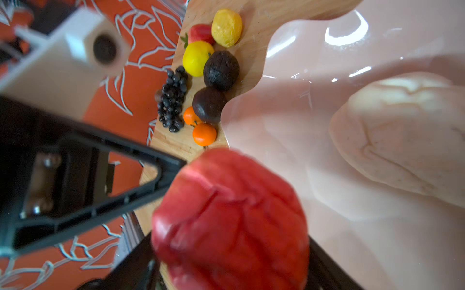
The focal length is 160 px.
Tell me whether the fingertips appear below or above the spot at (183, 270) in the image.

above

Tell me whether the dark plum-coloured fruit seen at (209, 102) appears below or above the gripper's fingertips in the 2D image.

above

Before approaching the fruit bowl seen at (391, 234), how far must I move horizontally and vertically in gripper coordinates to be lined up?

right: 12.5 cm, down: 2.6 cm

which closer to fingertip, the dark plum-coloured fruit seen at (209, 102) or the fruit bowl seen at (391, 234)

the fruit bowl

